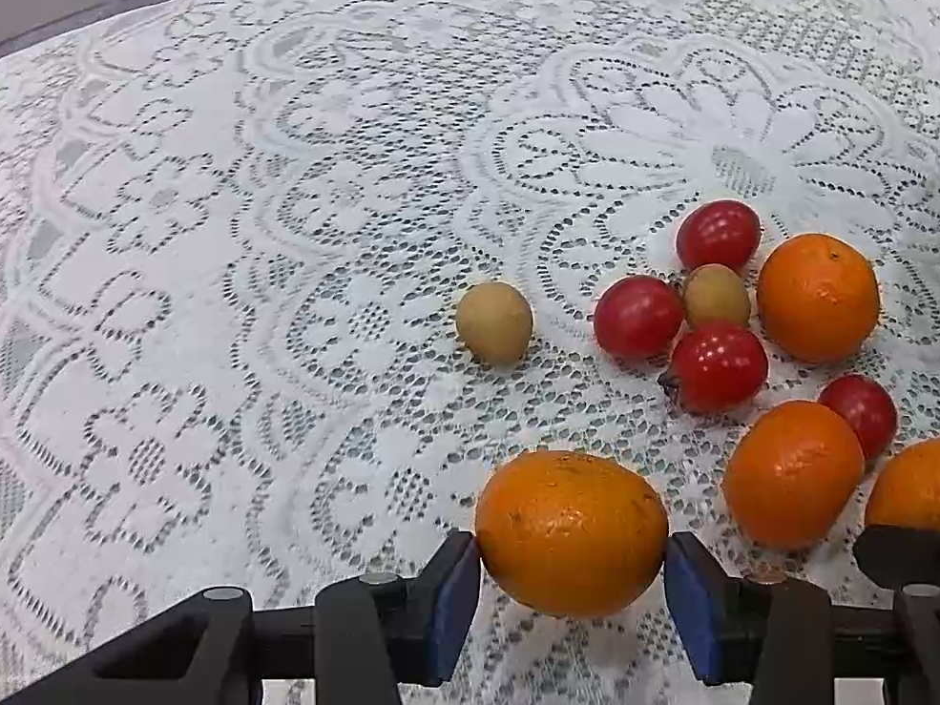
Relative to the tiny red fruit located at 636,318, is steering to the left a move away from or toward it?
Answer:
away from
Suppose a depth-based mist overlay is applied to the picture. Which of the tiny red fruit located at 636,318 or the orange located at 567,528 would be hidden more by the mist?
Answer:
the tiny red fruit
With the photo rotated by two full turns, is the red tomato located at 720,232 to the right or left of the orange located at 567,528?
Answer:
right
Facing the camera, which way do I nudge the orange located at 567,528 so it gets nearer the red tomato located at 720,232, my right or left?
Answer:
left
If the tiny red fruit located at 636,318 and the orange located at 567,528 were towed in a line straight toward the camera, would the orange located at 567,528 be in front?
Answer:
yes
